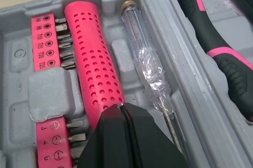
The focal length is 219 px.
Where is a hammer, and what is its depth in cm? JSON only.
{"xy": [87, 61], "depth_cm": 12.7}
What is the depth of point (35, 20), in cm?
15.4
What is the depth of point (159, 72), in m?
0.126
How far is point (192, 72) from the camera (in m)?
0.120
